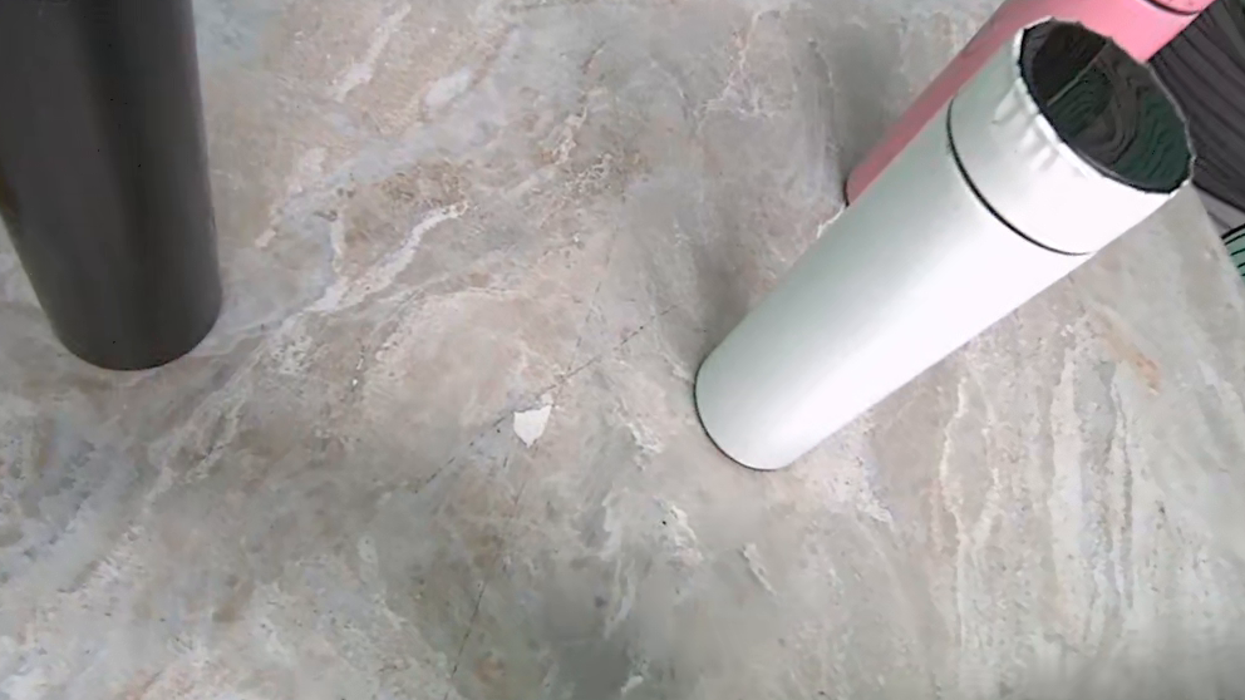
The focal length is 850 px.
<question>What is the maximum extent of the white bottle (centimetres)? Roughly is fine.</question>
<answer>23 centimetres</answer>
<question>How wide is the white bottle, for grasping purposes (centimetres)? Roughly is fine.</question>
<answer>6 centimetres</answer>
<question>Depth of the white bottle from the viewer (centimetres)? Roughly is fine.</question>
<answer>24 centimetres</answer>
